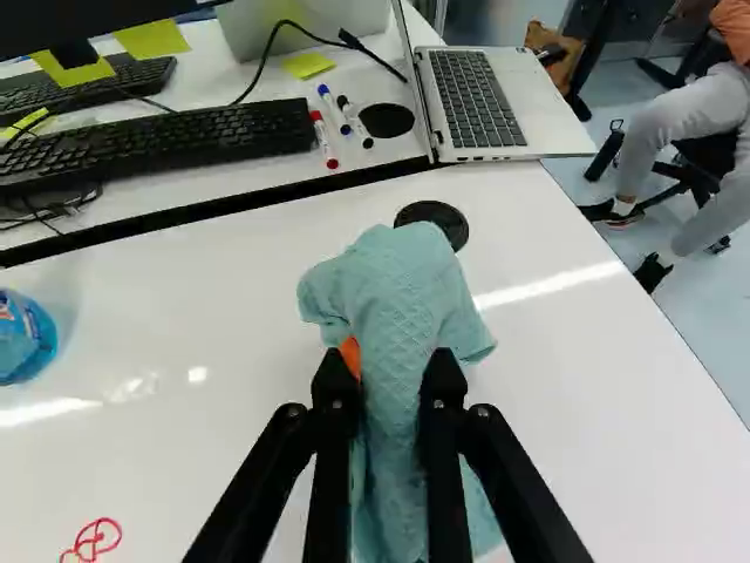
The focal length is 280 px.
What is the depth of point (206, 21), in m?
0.624
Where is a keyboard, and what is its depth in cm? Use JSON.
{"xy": [481, 116], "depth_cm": 41.3}
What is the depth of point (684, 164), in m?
1.284
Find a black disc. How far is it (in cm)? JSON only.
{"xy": [441, 214], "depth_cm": 34.8}
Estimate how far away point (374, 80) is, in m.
0.490
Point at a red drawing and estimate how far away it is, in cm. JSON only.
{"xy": [100, 536], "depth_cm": 20.1}
